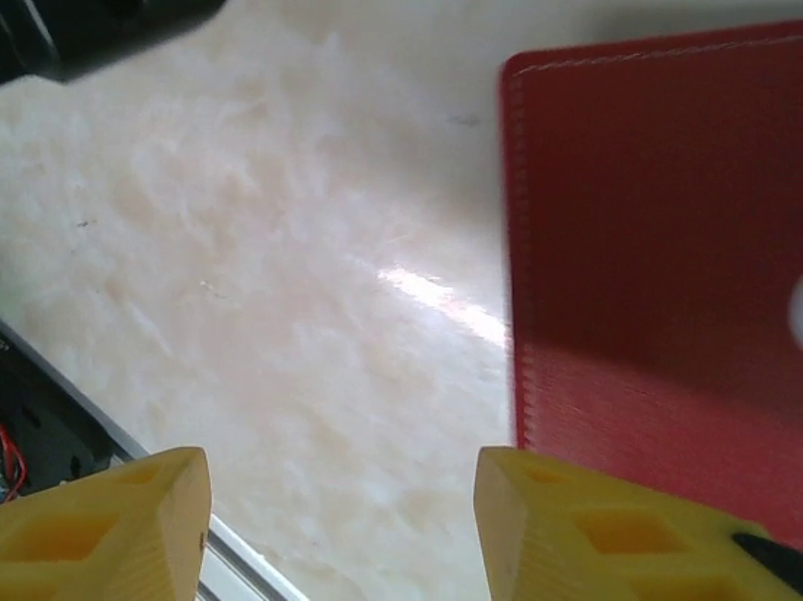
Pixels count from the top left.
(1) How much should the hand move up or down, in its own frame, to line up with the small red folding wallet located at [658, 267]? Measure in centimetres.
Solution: Up: 2.2 cm.
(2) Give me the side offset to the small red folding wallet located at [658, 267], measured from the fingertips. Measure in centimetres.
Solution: Right: 6.2 cm.
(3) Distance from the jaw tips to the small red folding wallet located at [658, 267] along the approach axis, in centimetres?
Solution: About 3.1 cm.
